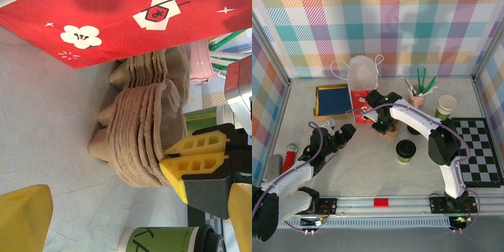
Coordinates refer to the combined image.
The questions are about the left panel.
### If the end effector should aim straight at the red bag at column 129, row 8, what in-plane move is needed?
0.6 cm left, 5.9 cm up.

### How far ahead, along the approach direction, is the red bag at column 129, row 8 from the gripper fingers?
Roughly 12.4 cm.

